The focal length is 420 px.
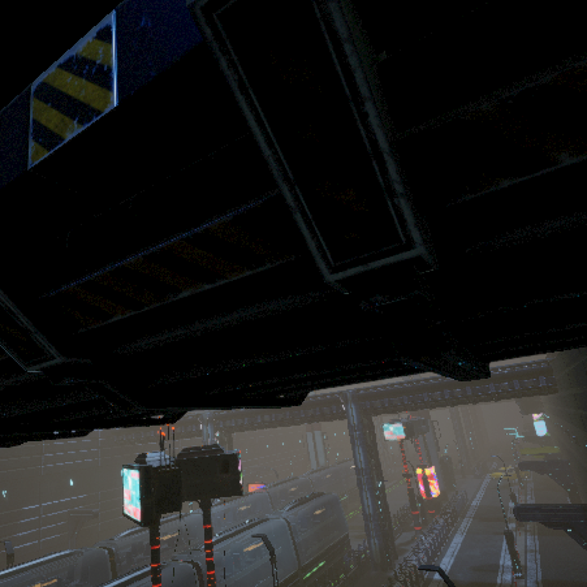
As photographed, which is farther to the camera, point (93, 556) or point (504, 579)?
point (504, 579)

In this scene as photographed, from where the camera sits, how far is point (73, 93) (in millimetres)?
1175

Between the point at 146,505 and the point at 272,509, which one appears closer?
the point at 146,505

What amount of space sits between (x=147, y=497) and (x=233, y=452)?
173 inches

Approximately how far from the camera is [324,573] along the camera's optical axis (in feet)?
80.5

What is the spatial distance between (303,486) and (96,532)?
20.5 metres

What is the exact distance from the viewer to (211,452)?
13.9m

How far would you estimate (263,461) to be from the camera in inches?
2569

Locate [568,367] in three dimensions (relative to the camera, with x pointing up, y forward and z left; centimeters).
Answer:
(-337, 1952, -1194)

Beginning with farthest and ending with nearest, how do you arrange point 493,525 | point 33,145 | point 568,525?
1. point 493,525
2. point 568,525
3. point 33,145

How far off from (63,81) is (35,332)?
85 cm

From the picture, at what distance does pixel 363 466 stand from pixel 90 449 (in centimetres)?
2723

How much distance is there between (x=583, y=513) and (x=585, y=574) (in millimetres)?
8172

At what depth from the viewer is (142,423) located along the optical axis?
3.43 meters

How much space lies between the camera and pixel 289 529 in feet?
79.8

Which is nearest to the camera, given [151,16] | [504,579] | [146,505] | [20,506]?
[151,16]

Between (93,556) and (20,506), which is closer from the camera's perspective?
(93,556)

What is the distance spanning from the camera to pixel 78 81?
1174 mm

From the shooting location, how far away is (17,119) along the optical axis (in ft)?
4.32

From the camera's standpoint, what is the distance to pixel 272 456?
68.0 m

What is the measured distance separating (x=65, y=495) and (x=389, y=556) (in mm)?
28547

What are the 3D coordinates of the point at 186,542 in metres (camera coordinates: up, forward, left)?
(-16.16, 25.53, 6.98)

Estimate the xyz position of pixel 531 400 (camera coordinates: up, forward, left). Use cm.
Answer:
(-1180, 4746, -2547)
